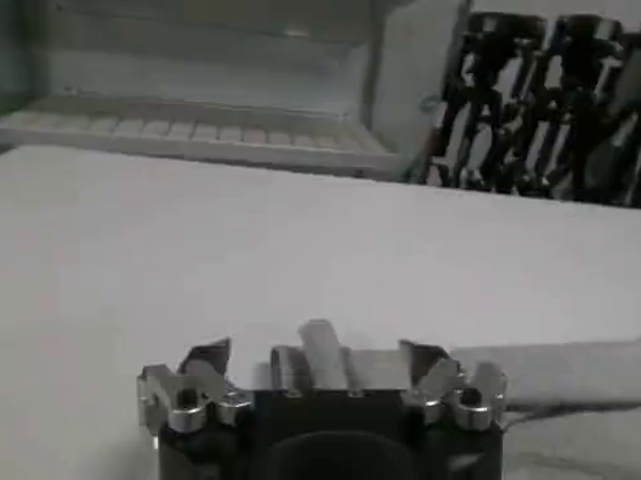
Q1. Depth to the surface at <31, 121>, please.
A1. 35.7 inches

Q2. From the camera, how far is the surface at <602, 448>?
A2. 9.4 inches

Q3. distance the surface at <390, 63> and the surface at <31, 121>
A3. 34.8 inches

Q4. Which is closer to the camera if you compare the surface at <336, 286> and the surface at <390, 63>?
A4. the surface at <336, 286>

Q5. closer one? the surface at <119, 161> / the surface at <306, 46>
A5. the surface at <119, 161>

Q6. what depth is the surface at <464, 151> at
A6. 46.4 inches

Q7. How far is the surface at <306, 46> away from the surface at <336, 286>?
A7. 41.0 inches

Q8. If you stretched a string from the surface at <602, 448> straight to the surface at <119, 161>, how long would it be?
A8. 22.6 inches

